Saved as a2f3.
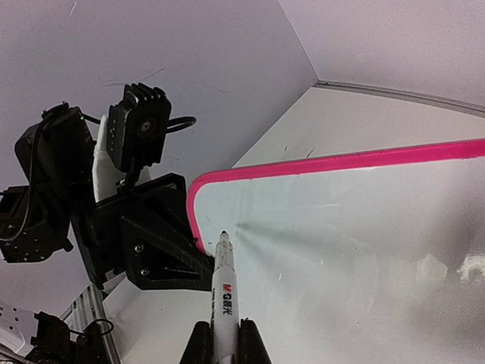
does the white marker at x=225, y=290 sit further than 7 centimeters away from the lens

yes

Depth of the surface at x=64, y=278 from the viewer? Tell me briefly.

Roughly 52.6 centimeters.

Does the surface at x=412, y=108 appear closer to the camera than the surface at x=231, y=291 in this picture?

no

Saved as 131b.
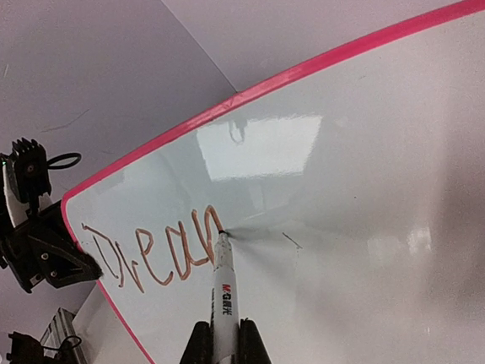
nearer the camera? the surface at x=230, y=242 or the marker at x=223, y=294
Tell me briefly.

The marker at x=223, y=294 is the nearer one.

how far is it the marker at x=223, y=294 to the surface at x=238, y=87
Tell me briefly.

Approximately 76.3 centimeters.

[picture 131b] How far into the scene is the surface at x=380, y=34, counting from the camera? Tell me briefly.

8.9 centimeters.

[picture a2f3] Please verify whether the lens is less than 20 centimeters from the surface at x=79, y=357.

no

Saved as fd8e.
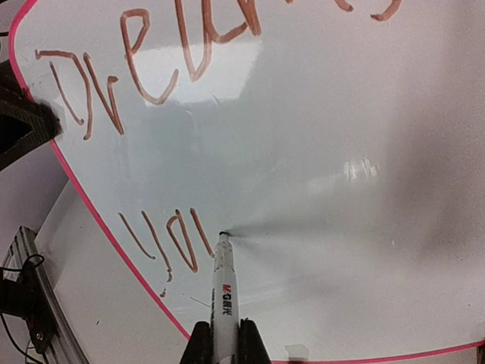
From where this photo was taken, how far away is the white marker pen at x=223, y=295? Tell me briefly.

I'd estimate 10.3 centimeters.

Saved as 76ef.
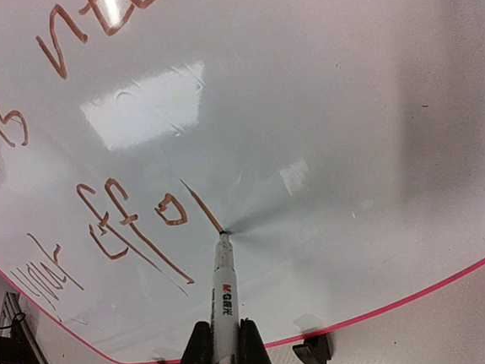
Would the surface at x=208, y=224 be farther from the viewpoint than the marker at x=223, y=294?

yes

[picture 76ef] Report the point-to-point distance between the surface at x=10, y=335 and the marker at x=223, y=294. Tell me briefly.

Looks like 73.7 centimeters.

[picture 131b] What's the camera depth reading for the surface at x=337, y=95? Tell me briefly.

Depth: 10.4 centimeters.

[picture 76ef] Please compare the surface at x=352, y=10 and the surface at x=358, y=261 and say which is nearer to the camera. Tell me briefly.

That would be the surface at x=352, y=10.

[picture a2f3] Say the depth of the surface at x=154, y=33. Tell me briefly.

Approximately 47.8 centimeters.

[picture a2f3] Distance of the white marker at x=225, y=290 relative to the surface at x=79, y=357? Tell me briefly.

It comes to 45.7 centimeters.

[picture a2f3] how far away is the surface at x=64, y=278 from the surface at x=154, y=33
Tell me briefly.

Roughly 54.2 centimeters in a straight line.

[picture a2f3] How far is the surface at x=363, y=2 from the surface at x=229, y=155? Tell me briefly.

The distance is about 43.1 centimeters.

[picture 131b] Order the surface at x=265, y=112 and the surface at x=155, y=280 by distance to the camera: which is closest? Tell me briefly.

That's the surface at x=265, y=112.

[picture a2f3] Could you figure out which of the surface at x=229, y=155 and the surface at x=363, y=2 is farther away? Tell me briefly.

My answer is the surface at x=229, y=155.

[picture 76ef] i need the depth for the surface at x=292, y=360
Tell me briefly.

Approximately 20.4 centimeters.

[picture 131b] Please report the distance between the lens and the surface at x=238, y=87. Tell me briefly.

80.1 centimeters.

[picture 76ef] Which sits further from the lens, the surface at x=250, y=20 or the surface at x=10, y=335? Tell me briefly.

The surface at x=10, y=335 is more distant.

